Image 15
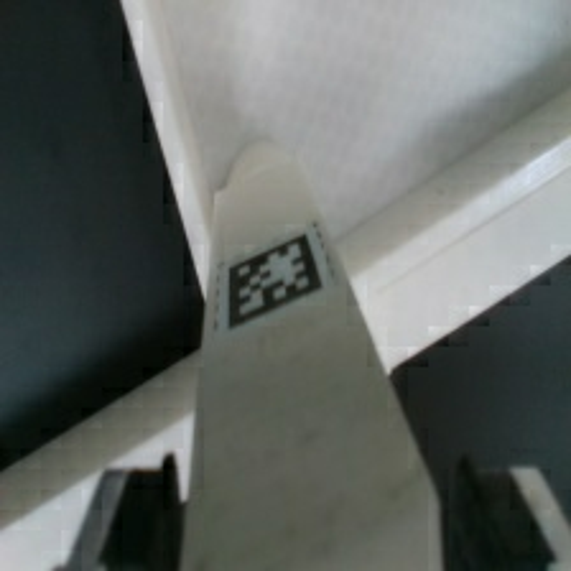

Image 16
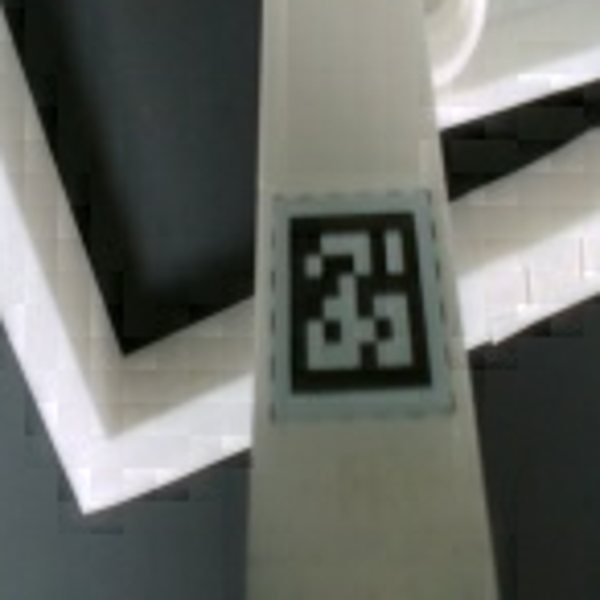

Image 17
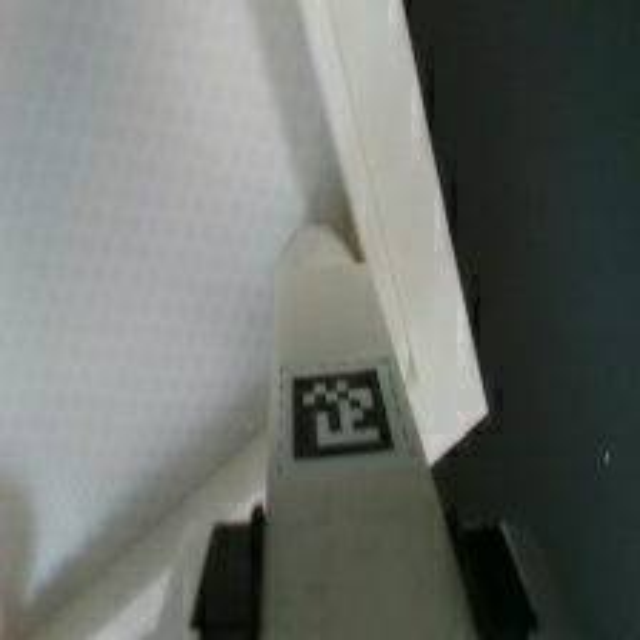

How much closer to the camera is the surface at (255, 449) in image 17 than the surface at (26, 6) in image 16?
5.2 centimetres

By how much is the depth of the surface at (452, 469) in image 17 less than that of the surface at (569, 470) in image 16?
11.2 centimetres

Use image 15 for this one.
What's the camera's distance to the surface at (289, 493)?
5.6 centimetres

